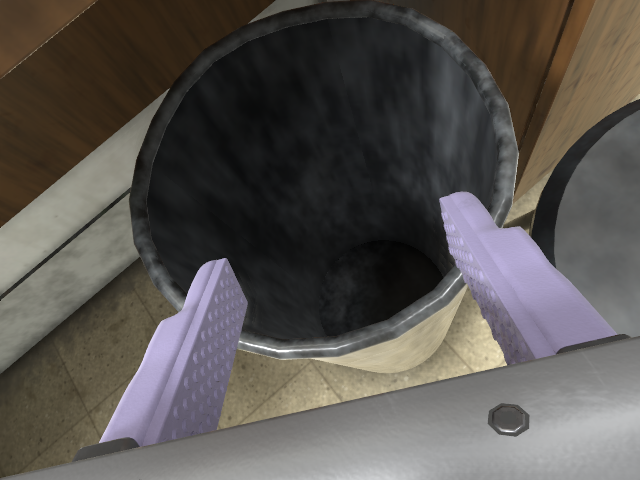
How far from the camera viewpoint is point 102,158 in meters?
0.735

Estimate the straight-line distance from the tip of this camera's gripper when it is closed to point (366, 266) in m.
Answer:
0.656

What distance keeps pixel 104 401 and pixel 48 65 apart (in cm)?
61.9

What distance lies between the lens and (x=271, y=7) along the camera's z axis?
2.405ft

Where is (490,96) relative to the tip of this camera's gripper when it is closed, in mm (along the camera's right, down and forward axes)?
(102, -95, 135)

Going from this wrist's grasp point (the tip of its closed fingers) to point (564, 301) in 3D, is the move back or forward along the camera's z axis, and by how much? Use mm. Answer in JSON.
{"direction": "back", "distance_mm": 66}

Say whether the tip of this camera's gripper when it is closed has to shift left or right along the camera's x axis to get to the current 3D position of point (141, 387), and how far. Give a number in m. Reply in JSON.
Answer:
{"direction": "left", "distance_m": 0.046}

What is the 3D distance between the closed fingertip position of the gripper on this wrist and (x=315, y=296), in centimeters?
63.7

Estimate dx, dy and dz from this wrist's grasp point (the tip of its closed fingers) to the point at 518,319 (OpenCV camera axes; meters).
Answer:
(0.032, 0.011, -0.065)

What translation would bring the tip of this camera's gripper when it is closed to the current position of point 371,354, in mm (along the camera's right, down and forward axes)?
(33, 83, 194)

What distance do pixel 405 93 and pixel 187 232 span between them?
0.225m

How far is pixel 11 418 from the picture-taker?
2.984ft

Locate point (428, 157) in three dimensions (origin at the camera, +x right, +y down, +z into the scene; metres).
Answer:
(0.113, -0.086, 0.475)

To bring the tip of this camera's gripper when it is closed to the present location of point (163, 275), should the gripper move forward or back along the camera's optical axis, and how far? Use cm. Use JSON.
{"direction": "forward", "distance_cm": 14.7}

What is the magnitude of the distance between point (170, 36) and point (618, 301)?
613 millimetres

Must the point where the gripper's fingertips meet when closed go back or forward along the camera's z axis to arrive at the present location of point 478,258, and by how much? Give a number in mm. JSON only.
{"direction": "back", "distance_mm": 44}

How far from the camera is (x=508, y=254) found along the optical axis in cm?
10.4

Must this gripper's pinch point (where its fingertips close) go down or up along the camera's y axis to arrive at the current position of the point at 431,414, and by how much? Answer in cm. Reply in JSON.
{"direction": "down", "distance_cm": 1.8}

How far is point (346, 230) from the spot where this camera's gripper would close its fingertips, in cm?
59.2

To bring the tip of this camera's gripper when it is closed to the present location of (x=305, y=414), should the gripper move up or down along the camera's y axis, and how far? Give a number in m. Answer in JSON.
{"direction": "down", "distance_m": 0.021}
